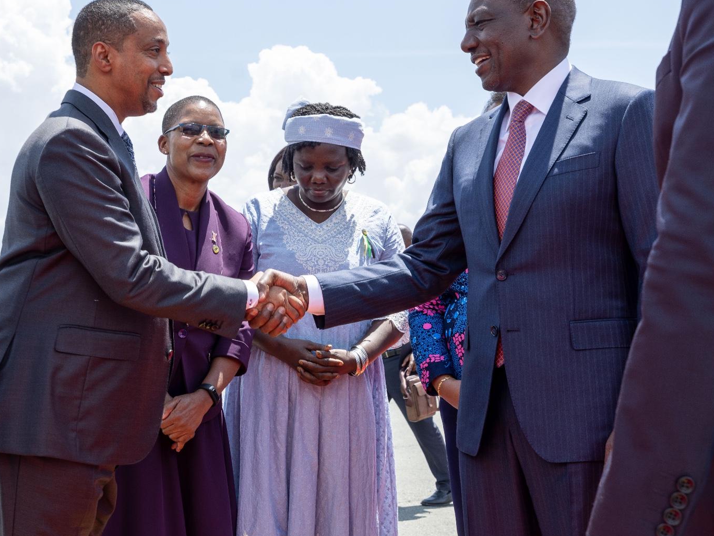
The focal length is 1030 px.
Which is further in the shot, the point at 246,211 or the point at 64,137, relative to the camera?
the point at 246,211

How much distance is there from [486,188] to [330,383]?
1804 millimetres

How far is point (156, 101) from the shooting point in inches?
147

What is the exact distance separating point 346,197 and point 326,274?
3.21 feet

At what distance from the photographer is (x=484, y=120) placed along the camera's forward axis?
11.5ft

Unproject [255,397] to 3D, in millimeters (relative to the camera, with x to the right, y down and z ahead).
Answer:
(-476, 601, 4813)

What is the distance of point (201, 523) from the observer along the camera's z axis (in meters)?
4.40

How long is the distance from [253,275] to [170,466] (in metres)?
1.04

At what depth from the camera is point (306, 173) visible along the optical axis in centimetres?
510

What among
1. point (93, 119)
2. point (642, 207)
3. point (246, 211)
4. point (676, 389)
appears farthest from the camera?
point (246, 211)

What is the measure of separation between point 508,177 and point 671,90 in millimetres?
1412

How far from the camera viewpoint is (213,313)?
11.9 feet

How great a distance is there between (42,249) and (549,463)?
170 centimetres

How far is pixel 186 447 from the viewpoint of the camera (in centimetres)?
442

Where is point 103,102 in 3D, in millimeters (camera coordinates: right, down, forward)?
(-897, -584, 3542)

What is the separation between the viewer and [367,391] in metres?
4.88

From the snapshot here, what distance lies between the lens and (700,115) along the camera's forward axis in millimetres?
1633

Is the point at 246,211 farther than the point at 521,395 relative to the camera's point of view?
Yes

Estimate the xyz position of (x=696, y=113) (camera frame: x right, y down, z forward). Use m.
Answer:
(0.52, -0.24, 1.64)

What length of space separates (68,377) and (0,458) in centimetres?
36

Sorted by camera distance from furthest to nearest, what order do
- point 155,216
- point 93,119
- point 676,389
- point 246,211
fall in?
point 246,211
point 155,216
point 93,119
point 676,389

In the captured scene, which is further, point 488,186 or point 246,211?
point 246,211

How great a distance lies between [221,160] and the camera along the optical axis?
190 inches
